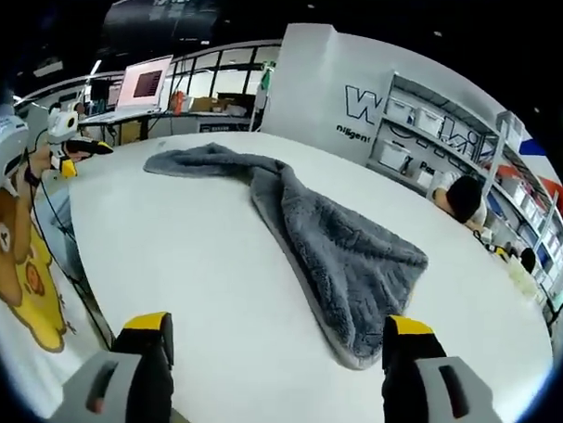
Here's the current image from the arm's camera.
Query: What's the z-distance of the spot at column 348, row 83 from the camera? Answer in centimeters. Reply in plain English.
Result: Approximately 212.1 cm.
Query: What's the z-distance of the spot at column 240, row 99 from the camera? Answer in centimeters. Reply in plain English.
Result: 313.1 cm from the camera.
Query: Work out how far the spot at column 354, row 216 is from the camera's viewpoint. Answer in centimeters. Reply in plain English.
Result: I'd say 35.7 cm.
